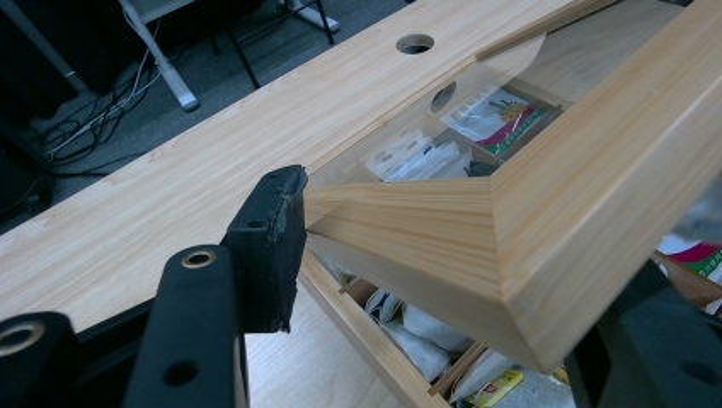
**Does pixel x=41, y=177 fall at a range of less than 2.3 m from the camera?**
yes

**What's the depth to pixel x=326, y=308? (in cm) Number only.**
24

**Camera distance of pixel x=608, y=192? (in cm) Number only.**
6

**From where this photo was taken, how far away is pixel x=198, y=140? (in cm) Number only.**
42

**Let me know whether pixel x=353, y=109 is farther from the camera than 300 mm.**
yes

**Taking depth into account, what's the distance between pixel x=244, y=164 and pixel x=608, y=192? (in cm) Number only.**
37

